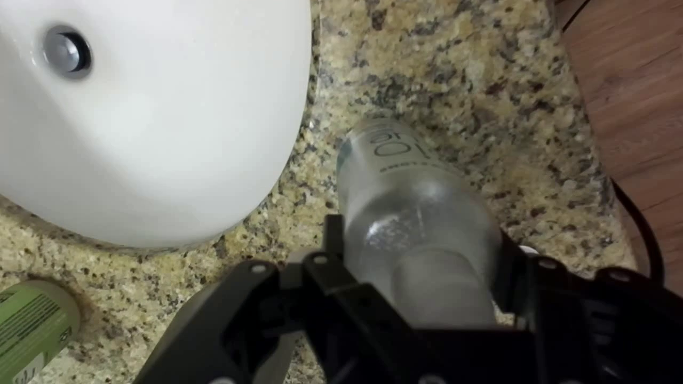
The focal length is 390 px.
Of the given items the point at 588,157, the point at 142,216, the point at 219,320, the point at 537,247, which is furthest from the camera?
the point at 142,216

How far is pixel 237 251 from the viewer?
0.982ft

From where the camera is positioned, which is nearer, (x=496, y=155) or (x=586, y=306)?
(x=586, y=306)

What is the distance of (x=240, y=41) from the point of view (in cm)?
24.5

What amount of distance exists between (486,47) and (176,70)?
194 millimetres

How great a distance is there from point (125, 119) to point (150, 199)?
0.200ft

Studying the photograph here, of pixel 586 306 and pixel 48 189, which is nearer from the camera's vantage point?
pixel 586 306

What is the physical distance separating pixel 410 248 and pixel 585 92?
113.8 cm

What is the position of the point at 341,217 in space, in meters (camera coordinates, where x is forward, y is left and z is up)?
(0.156, 0.000, -0.009)

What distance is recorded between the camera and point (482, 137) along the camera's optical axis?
9.62 inches

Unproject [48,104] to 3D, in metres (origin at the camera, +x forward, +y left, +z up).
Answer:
(0.279, 0.208, 0.064)

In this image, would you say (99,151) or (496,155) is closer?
(496,155)

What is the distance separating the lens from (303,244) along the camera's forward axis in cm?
29.0

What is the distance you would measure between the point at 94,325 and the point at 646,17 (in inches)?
49.66

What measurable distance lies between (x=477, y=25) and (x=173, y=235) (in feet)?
0.85

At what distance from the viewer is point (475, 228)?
0.452 ft

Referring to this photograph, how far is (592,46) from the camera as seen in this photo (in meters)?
1.00

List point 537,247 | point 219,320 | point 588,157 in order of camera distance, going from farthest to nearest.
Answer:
point 537,247
point 588,157
point 219,320

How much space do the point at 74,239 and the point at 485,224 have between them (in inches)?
12.56

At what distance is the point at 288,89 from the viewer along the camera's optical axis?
0.822 feet

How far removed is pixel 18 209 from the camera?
314 millimetres

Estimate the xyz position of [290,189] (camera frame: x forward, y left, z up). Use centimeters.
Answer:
(27.5, 3.6, 0.3)

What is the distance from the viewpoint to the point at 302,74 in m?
0.25
